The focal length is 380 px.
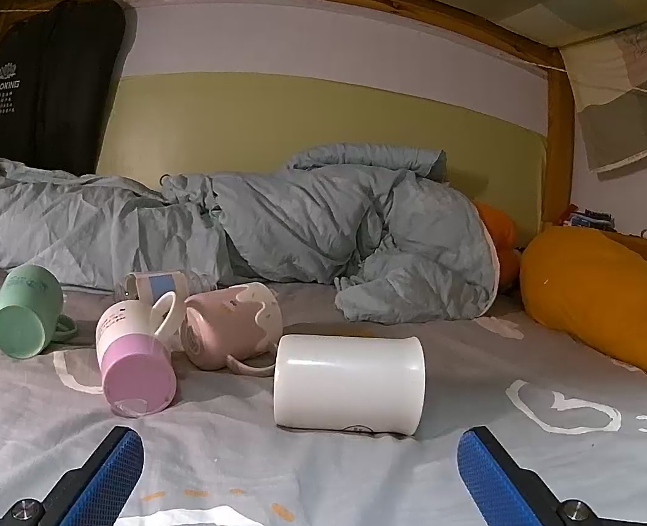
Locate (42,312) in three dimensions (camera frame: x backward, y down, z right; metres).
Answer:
(-0.326, 0.042, -0.305)

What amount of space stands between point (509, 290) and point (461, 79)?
0.696m

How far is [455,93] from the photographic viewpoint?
3.569 ft

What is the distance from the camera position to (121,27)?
86.4 cm

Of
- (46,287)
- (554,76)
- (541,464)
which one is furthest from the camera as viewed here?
(554,76)

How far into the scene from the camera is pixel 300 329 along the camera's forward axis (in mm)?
510

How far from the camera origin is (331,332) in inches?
20.10

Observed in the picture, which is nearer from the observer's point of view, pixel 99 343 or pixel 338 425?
pixel 338 425

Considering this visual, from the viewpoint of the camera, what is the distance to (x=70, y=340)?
0.376 metres

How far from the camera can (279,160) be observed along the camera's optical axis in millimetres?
1051

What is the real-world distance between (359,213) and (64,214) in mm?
595

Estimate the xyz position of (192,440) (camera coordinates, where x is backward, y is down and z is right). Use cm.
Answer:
(-23.9, 12.7, -9.5)

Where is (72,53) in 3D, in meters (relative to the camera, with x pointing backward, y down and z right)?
(-0.828, -0.675, -0.729)

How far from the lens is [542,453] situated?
9.57 inches

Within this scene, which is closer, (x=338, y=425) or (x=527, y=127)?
(x=338, y=425)

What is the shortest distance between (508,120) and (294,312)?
104.5 centimetres

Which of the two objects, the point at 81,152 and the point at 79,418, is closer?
the point at 79,418

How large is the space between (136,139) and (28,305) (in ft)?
2.696

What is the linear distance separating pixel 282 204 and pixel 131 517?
0.643m

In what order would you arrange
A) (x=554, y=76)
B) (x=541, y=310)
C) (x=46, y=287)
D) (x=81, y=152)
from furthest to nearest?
1. (x=554, y=76)
2. (x=81, y=152)
3. (x=541, y=310)
4. (x=46, y=287)

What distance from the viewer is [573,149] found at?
43.82 inches

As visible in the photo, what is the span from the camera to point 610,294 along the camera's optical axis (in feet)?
1.797

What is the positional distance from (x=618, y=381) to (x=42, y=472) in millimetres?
655
